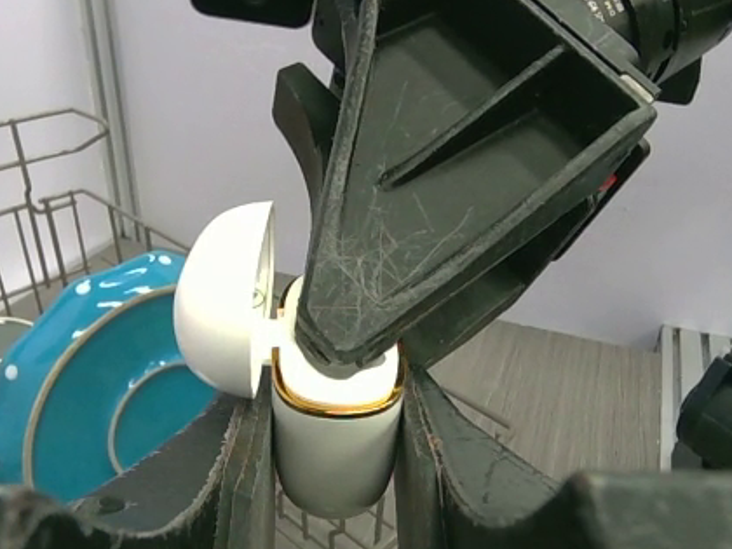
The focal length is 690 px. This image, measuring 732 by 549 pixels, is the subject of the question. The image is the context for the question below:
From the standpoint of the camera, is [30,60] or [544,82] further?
[30,60]

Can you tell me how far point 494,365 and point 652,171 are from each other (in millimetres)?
256

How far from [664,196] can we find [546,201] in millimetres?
645

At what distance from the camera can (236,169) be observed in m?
0.88

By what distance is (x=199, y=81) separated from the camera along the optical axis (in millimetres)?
851

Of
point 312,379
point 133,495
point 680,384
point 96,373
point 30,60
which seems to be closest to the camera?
point 133,495

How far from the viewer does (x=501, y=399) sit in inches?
25.70

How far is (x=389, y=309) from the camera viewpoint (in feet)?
0.38

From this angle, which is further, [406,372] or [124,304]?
[124,304]

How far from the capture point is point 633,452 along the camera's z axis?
1.942ft

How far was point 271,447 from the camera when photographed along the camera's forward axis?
11.3 centimetres

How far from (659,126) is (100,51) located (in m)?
0.66

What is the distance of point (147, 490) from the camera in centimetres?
7.8

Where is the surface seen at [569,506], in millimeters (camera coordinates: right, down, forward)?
(11, 13, 37)

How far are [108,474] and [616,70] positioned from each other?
13.35 inches

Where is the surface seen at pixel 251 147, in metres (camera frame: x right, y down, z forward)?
(-0.143, -0.159, 0.861)

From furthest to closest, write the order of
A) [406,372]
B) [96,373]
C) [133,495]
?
[96,373], [406,372], [133,495]

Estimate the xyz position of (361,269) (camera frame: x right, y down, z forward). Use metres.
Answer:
(-0.001, -0.001, 0.119)

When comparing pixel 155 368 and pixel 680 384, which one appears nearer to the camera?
pixel 155 368

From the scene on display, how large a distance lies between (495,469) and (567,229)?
0.10m

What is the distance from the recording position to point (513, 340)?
74.6cm

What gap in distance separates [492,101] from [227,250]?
62mm

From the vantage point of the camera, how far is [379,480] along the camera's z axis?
120mm
